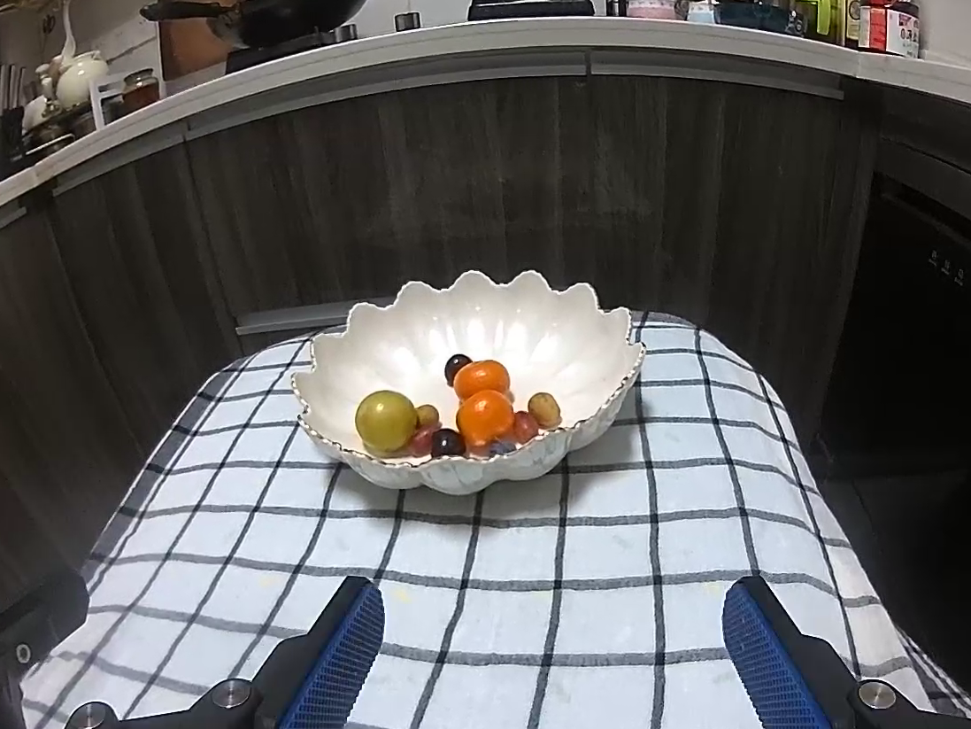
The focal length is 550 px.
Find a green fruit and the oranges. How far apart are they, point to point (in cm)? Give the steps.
Green fruit: pixel (385, 419), depth ~ 39.6 cm
Oranges: pixel (485, 414), depth ~ 40.4 cm
Difference across the image ~ 7.5 cm
Depth difference = 40.4 - 39.6 = 0.8 cm
Straight-line distance = sqrt(difference across the image**2 + depth difference**2) = sqrt(7.5**2 + 0.8**2) = 7.5 cm
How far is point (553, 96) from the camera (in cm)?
60.0
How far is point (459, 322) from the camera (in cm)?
53.6
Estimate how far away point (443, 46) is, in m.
0.534
